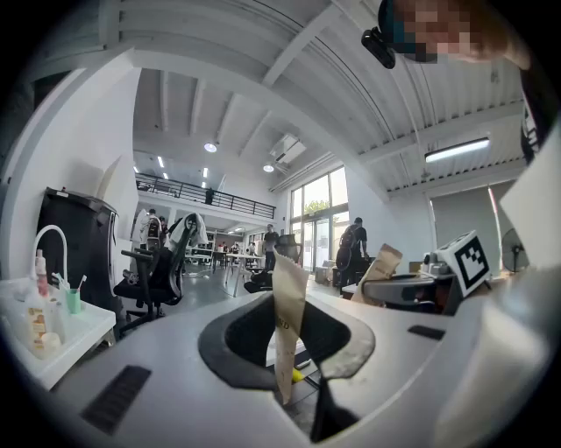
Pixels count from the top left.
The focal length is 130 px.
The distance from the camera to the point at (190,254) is four hundred seventy-three centimetres.
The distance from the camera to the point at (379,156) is one hundred sixty-seven centimetres.
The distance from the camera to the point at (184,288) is two hundred three centimetres.
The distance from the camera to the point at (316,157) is four hundred sixty-eight centimetres.
